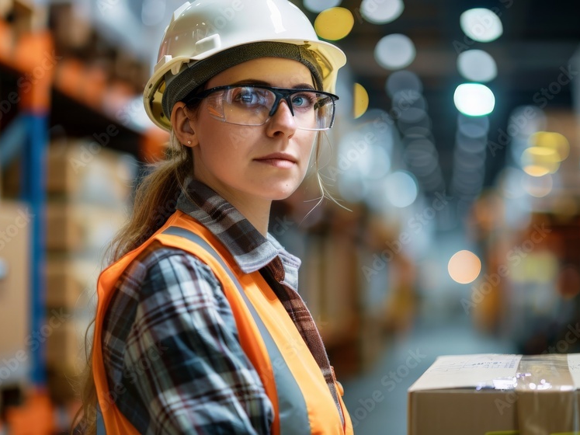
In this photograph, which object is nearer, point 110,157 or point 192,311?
point 192,311

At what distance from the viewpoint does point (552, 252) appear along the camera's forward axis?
12.1 metres

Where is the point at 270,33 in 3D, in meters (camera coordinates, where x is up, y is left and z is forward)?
(0.43, 0.05, 1.65)

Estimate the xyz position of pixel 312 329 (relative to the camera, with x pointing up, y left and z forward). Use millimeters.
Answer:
(-276, -56, 1732)

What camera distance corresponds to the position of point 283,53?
5.54ft

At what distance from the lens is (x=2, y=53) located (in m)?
3.24

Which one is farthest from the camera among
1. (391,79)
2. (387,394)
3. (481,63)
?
(391,79)

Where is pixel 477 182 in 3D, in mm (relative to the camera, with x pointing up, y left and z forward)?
(1393, -7378, 27515)

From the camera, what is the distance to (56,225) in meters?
3.89

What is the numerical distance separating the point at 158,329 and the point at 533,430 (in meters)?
0.79

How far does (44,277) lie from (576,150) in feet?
23.1

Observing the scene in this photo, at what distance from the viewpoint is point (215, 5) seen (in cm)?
171

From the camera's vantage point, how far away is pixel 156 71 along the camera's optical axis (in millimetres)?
1752

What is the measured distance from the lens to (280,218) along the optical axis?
685cm

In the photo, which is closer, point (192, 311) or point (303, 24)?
point (192, 311)

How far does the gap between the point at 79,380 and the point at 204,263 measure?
66 centimetres

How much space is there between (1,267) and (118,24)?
70.6 inches

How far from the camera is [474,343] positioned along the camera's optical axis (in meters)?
18.0

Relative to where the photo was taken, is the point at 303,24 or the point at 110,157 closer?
the point at 303,24

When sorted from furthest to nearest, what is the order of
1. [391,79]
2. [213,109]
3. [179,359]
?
[391,79], [213,109], [179,359]

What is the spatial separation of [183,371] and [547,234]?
34.5 ft

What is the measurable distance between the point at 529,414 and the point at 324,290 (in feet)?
25.1

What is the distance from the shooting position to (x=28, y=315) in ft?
11.6
